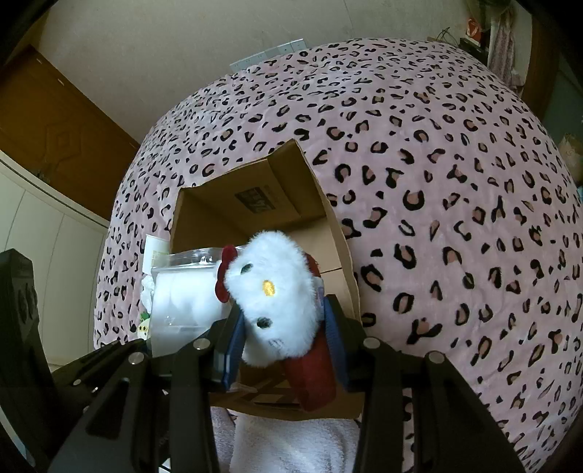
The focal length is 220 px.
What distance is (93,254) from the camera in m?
0.910

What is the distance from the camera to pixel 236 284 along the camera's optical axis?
11.1 centimetres

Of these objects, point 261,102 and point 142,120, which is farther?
point 142,120

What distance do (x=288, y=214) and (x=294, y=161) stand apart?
3.83 inches

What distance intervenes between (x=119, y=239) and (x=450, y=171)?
819mm

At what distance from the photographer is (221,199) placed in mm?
242

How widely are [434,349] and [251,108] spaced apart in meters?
0.623

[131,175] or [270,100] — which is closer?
[270,100]

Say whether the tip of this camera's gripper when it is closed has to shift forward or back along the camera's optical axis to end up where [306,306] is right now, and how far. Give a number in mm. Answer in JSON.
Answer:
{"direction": "back", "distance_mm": 29}

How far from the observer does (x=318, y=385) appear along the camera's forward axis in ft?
0.335

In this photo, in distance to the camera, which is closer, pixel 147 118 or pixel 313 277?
pixel 313 277

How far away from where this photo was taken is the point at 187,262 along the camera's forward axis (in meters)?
0.157

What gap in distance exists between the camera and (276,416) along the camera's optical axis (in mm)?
117

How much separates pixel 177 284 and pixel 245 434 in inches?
9.34

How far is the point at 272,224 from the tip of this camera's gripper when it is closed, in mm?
200

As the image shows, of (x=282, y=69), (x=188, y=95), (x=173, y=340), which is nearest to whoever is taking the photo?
(x=173, y=340)

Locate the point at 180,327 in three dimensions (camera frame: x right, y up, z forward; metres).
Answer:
(-0.071, -0.058, 0.133)

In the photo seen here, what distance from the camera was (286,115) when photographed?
430 millimetres

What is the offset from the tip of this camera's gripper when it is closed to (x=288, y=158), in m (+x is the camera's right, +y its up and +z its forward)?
(0.002, 0.117, 0.071)

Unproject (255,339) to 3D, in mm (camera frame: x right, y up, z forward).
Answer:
(-15, -49, 105)

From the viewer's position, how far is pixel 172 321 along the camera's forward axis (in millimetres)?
134

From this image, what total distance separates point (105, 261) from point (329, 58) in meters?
0.981

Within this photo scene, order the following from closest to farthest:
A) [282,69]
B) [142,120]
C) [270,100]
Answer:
[270,100] < [282,69] < [142,120]

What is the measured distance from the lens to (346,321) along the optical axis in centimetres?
9.4

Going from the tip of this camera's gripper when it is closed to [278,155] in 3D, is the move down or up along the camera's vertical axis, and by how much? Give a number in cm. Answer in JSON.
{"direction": "up", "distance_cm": 11.7}

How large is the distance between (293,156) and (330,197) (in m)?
0.156

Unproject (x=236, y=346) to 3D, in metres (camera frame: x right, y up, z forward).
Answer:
(-0.020, -0.042, 0.084)
